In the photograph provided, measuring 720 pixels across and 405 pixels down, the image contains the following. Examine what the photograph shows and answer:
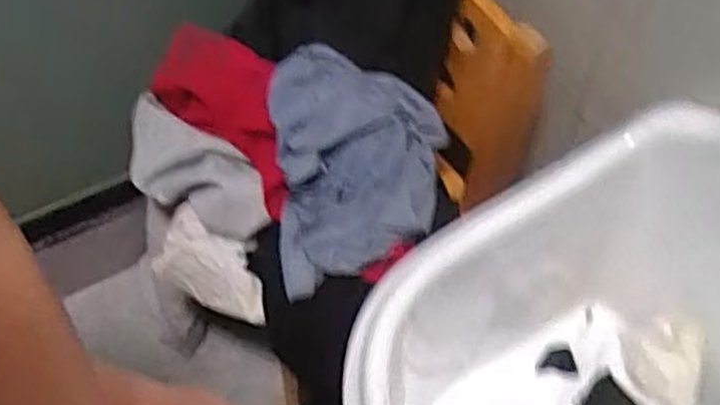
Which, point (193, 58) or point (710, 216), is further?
point (193, 58)

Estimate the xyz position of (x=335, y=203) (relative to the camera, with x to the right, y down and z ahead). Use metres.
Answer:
(-0.023, 0.000, 0.747)

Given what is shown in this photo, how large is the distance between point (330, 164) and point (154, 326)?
1.450 ft

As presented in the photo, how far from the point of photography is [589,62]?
28.72 inches

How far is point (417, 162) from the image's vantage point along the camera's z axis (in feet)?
2.503

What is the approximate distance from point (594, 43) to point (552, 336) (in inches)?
10.87

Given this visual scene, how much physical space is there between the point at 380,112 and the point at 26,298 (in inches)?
17.77

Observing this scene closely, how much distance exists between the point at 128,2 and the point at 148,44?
0.056m

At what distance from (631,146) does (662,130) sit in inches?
1.05

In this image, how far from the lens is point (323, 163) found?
744 mm

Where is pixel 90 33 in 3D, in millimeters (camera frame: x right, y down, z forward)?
(-317, -199, 917)

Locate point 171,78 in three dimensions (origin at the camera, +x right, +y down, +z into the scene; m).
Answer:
(-0.197, -0.130, 0.819)

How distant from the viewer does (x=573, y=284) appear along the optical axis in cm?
77.0

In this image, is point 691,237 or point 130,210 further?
point 130,210

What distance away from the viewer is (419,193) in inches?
29.92

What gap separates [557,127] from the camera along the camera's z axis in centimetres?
78.9

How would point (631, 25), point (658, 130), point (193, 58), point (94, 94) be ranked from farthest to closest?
point (94, 94) → point (193, 58) → point (631, 25) → point (658, 130)

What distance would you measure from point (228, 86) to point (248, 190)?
0.371 feet

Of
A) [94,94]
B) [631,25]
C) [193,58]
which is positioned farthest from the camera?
[94,94]

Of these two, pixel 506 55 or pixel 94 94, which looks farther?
pixel 94 94

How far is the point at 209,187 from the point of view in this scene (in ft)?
2.546

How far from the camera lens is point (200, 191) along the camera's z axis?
2.566 ft

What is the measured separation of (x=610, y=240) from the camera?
71.5 centimetres
